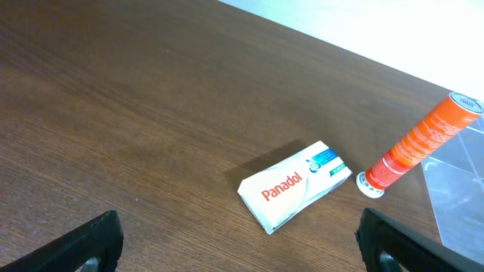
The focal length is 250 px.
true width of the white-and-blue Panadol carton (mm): 49
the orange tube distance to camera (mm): 197
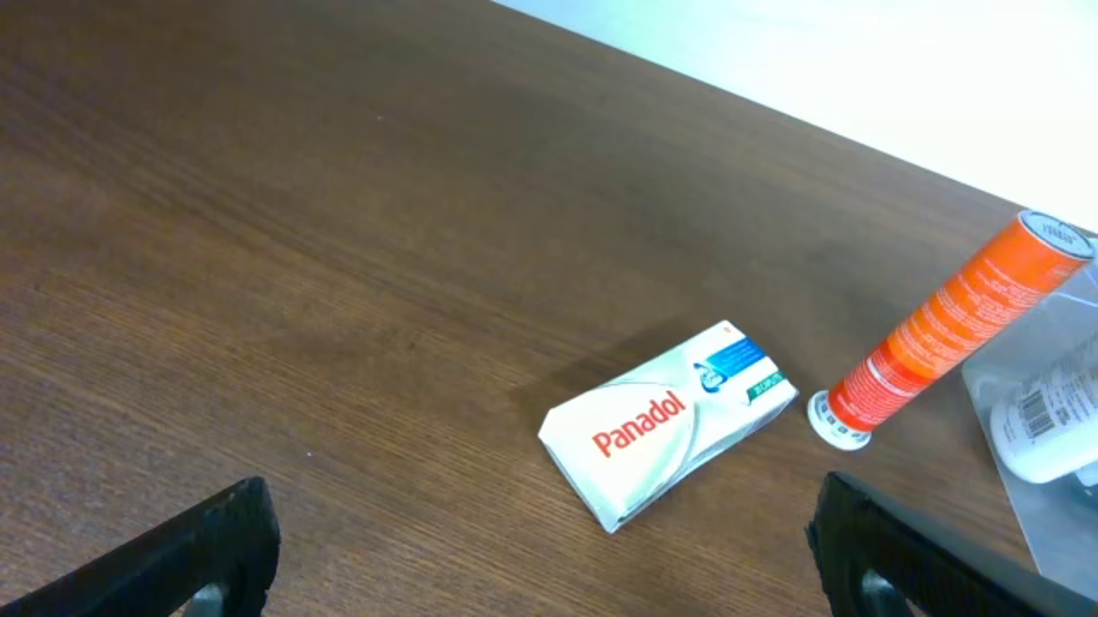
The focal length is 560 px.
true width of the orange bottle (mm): 28
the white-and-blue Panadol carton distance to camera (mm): 231
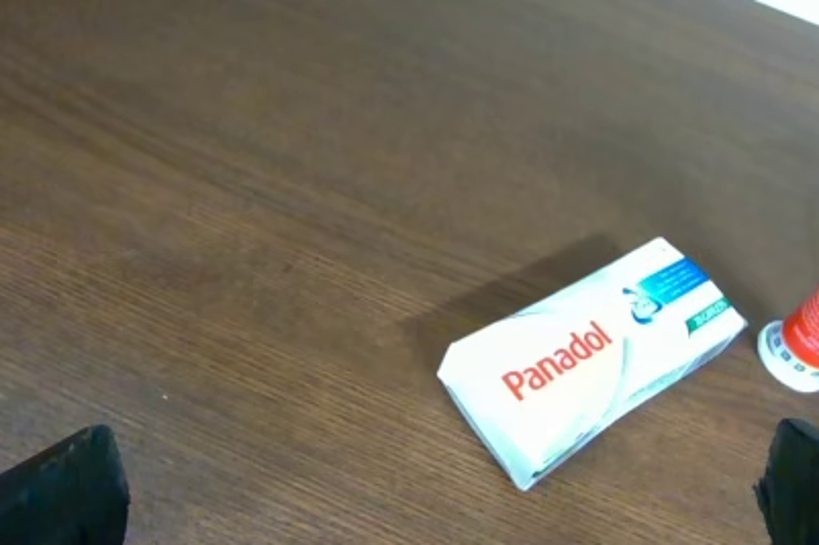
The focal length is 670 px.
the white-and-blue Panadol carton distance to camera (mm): 230
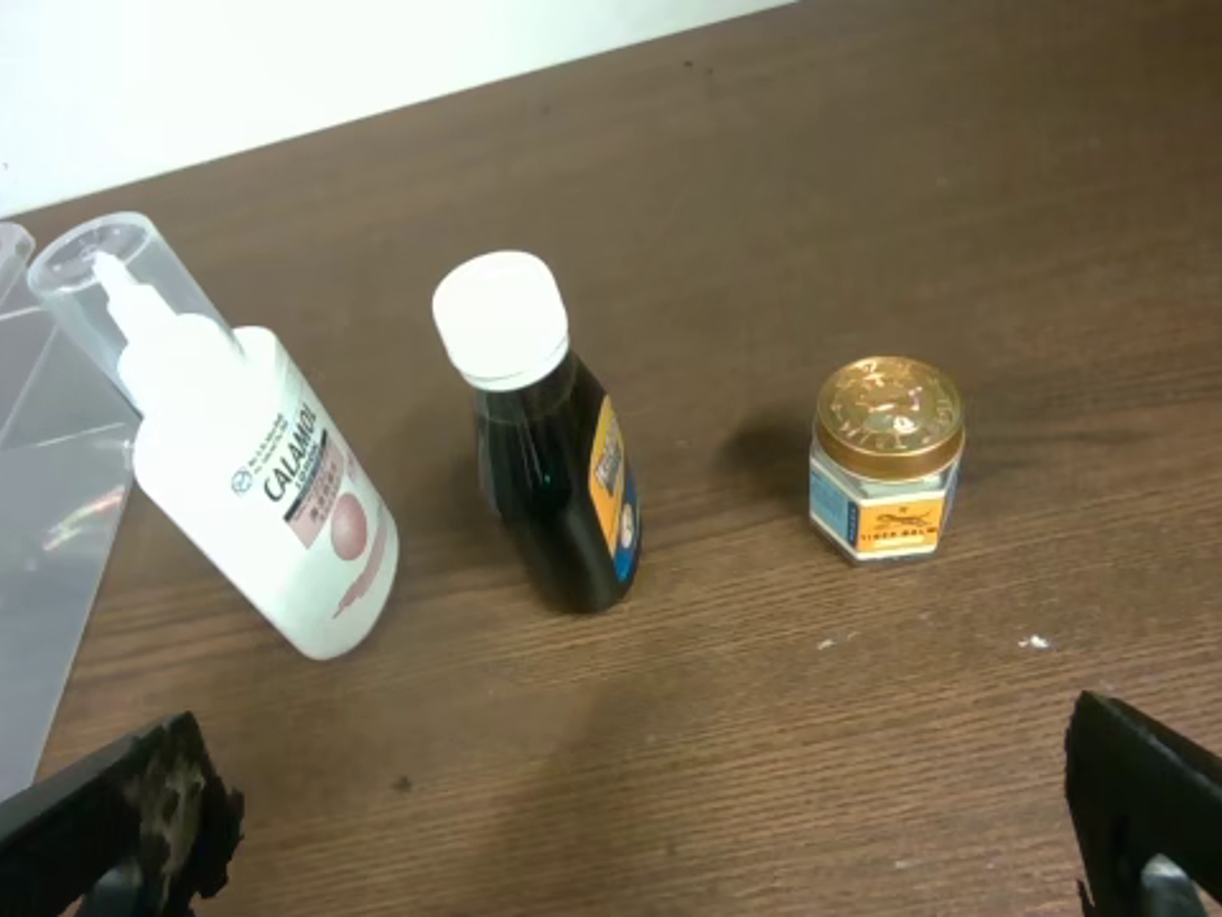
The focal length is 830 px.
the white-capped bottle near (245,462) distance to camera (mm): 211
